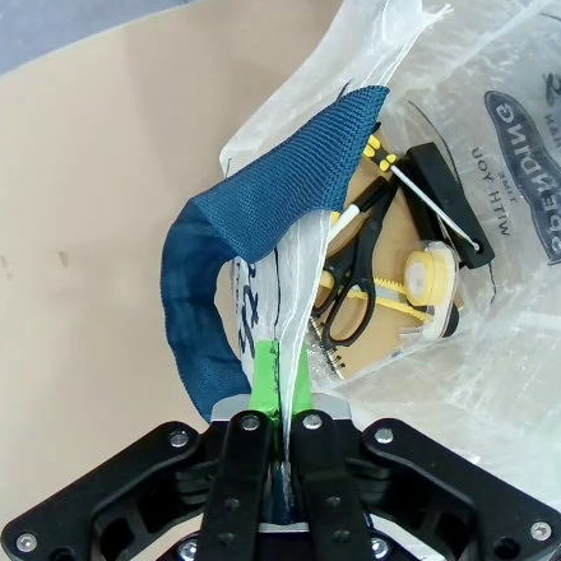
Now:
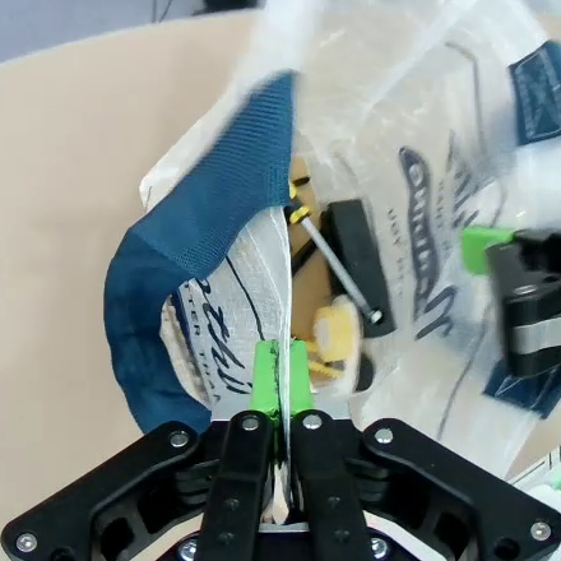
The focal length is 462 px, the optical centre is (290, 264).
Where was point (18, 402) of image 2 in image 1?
[112, 381]
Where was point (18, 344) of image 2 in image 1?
[108, 320]
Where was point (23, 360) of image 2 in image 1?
[114, 335]
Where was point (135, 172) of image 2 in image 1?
[211, 134]
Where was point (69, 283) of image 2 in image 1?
[157, 250]
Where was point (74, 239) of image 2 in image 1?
[157, 205]
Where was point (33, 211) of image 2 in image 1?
[111, 183]
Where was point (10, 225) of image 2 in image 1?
[88, 200]
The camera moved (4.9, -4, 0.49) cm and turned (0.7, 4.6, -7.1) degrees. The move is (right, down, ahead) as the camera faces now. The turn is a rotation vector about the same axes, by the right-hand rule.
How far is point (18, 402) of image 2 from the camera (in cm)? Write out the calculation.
Same point in image 1: (112, 381)
Lens distortion: too large to triangulate
Depth by eye ≈ 35.3 cm
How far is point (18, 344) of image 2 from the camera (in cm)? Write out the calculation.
Same point in image 1: (108, 320)
Lens distortion: too large to triangulate
Depth by eye ≈ 35.5 cm
